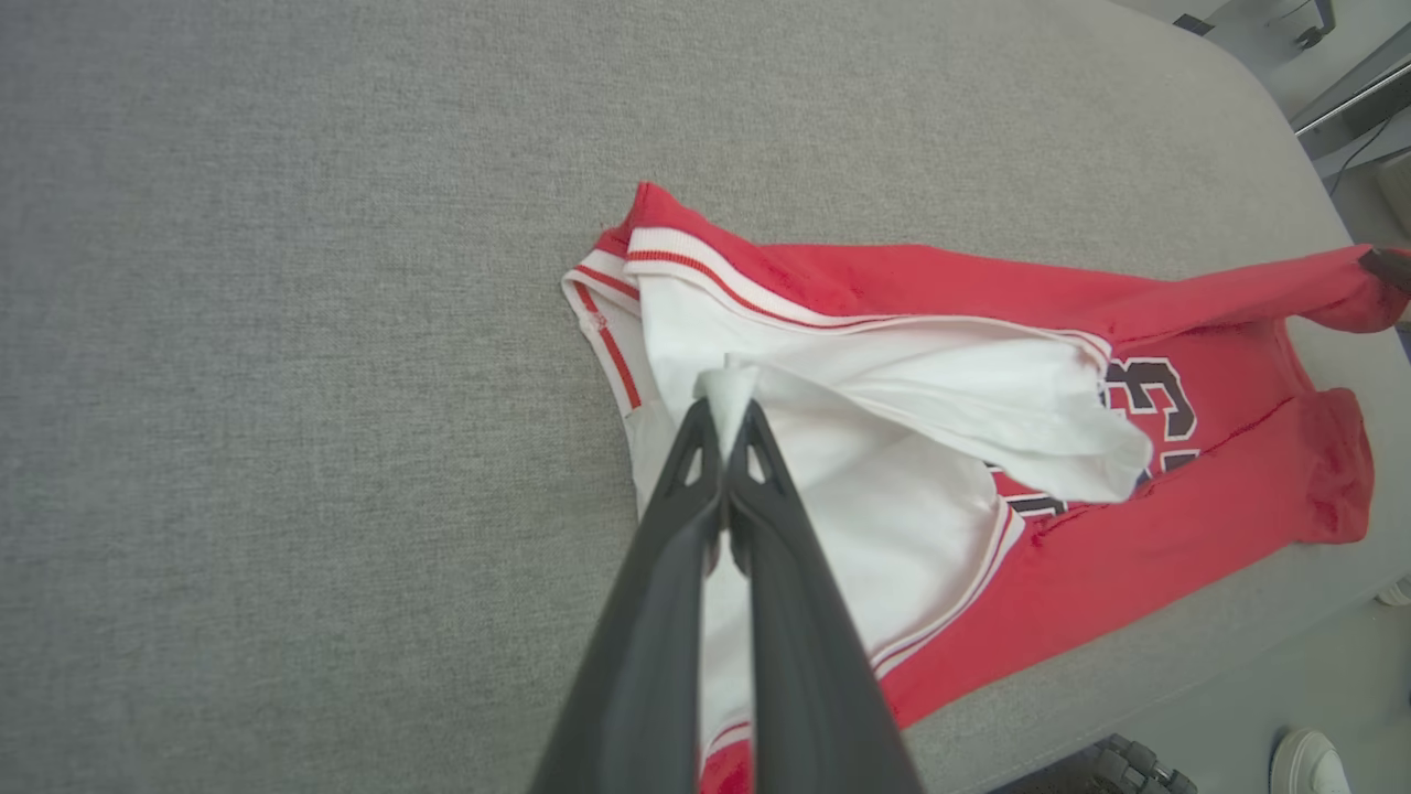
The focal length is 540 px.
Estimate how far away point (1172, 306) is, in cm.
26.5
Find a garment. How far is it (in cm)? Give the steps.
Position in the image: (1065, 580)
Endpoints: (950, 699), (988, 259)
Apparent span = sqrt((988 - 950)**2 + (699 - 259)**2) = 442 px
Actual span ~ 18.8 cm
Distance = focal length * actual span / apparent span = 540 * 18.8 / 442 = 23.0 cm
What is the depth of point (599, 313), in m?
0.19
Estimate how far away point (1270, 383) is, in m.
0.31
